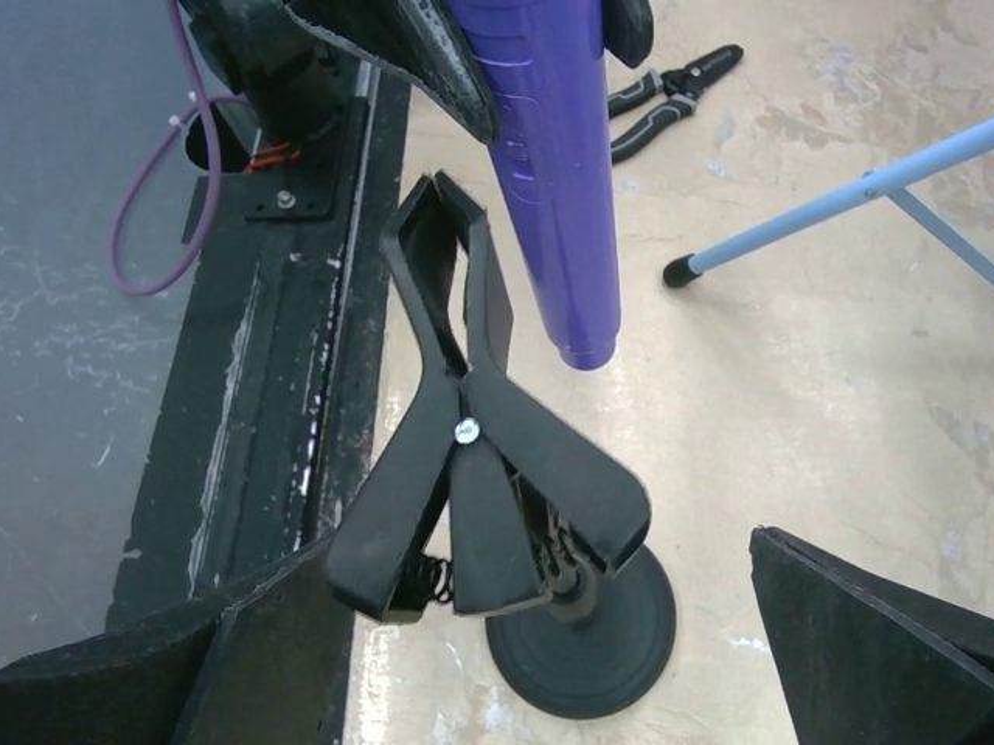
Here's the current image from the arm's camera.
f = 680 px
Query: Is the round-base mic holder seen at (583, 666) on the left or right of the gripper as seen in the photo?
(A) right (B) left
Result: A
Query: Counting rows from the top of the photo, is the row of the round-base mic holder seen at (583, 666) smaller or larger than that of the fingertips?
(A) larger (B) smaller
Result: A
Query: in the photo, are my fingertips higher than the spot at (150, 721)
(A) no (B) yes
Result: B
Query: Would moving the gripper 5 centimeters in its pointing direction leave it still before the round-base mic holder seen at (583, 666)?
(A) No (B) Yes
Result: B
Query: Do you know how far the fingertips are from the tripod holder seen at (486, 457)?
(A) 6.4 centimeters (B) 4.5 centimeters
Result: B
